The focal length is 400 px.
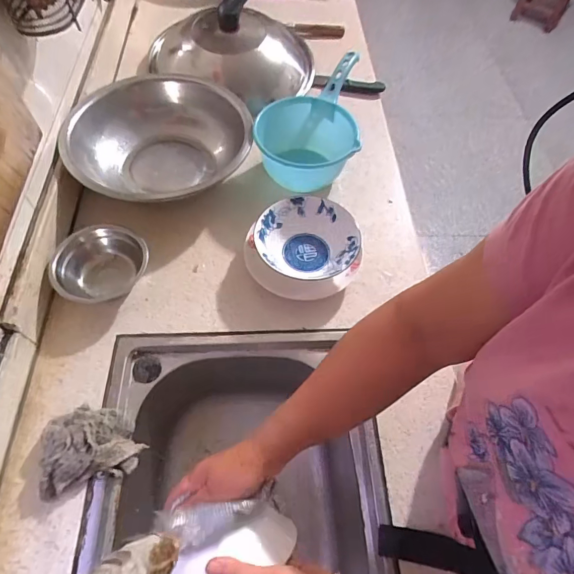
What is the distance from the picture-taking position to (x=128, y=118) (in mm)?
732

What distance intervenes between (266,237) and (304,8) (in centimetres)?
71.1

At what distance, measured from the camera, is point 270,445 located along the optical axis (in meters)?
0.400

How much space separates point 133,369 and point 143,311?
3.49 inches

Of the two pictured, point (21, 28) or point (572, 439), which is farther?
point (21, 28)

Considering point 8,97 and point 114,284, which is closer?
point 8,97

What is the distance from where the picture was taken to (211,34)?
0.838 meters

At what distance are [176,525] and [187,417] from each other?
0.283m

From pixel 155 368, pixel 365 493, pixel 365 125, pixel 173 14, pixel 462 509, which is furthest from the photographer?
pixel 173 14

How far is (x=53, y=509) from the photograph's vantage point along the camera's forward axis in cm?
46.4

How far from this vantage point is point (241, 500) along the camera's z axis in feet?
1.305

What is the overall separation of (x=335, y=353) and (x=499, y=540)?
0.196 meters

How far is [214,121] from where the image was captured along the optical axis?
0.745m

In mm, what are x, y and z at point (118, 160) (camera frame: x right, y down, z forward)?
(-305, -227, 717)

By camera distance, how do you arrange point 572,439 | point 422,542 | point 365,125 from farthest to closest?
point 365,125, point 422,542, point 572,439

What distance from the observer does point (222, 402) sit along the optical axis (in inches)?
27.11

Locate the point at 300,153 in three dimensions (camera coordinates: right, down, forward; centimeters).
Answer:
(2.6, -26.5, 78.8)

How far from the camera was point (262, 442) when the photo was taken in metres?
0.404

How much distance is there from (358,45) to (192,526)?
1.119 metres

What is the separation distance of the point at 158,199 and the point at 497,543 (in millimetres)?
567

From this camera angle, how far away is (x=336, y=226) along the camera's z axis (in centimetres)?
64.6

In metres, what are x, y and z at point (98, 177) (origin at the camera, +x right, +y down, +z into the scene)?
(-0.319, -0.185, 0.674)

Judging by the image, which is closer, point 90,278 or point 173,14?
point 90,278
